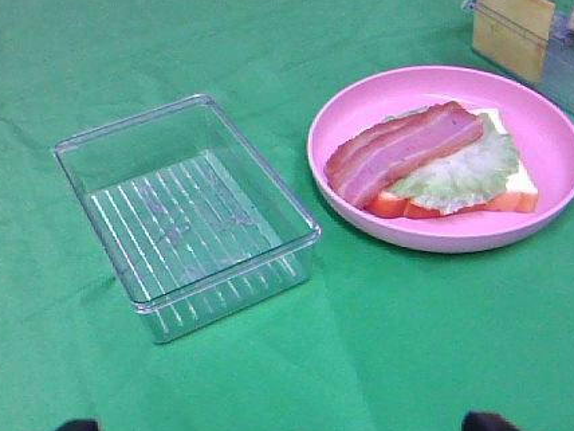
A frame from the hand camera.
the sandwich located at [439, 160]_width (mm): 148
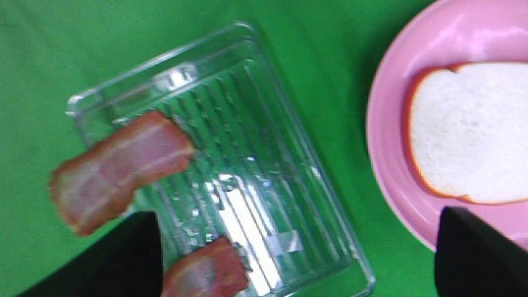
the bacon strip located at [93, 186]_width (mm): 41
